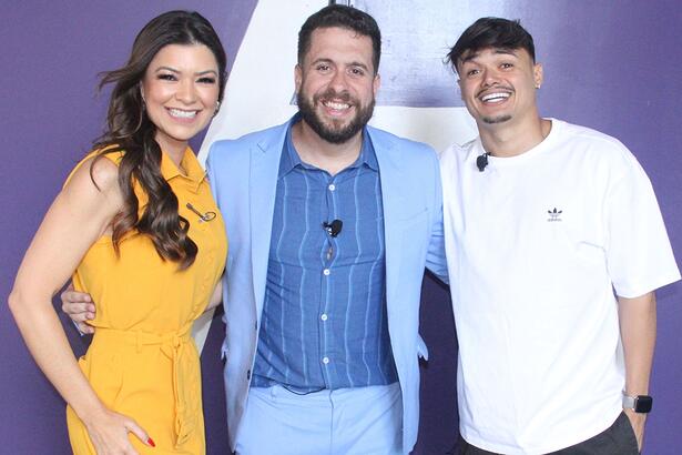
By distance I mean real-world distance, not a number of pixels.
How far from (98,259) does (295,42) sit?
3.82ft

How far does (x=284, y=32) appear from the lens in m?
2.66

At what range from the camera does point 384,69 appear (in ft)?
8.83

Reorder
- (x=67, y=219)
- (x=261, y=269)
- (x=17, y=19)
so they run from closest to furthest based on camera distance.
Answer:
(x=67, y=219), (x=261, y=269), (x=17, y=19)

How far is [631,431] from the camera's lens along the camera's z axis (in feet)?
6.92

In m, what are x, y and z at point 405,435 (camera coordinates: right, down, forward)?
(0.18, 0.59, 2.23)

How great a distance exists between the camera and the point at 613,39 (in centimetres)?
267

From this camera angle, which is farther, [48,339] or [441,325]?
[441,325]

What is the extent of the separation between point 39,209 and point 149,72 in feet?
2.85

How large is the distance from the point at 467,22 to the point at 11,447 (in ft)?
6.84

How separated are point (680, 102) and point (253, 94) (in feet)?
4.76

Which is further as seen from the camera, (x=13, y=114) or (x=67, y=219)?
(x=13, y=114)

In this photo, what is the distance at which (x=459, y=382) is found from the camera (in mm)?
2201

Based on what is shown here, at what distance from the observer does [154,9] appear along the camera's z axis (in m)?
2.60

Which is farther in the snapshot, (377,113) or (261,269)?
(377,113)

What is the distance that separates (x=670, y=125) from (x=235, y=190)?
152 centimetres

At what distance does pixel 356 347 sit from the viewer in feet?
7.23

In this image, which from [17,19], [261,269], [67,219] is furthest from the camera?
[17,19]

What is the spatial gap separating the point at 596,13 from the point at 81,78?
1.72 m

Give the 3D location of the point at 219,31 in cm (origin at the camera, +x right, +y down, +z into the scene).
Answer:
(-41, -65, 264)

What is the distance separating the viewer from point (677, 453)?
2.81 m

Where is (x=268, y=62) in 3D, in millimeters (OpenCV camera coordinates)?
(-243, -555, 2666)

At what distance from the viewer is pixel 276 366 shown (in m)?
2.22
